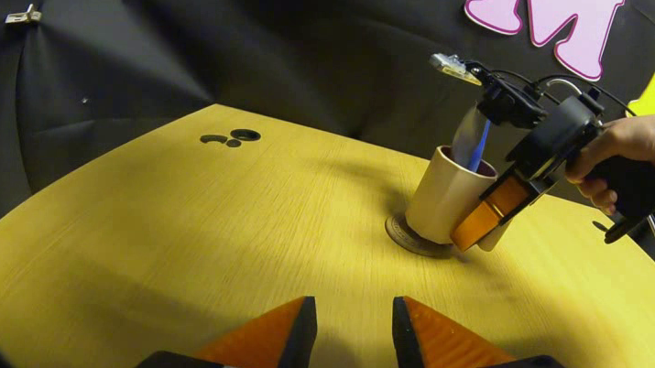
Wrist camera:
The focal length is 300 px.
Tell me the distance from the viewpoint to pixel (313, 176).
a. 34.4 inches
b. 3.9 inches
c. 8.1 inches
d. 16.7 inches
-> d. 16.7 inches
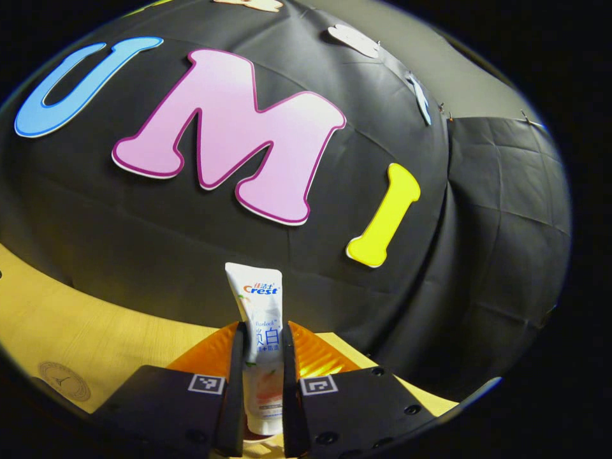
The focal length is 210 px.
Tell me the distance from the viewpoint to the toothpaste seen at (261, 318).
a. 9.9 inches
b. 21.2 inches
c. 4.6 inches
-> c. 4.6 inches
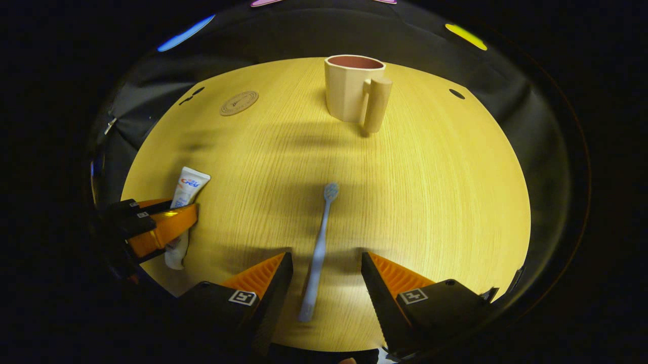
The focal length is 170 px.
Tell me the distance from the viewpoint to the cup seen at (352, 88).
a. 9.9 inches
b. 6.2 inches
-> b. 6.2 inches
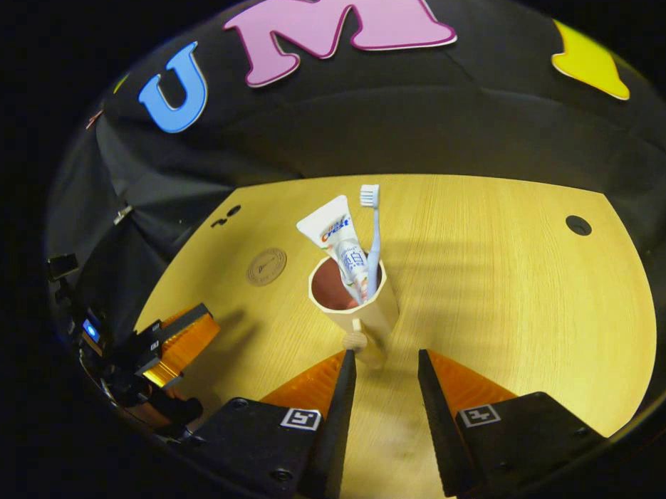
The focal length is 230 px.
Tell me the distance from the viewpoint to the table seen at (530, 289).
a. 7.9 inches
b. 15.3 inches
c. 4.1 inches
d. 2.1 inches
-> a. 7.9 inches
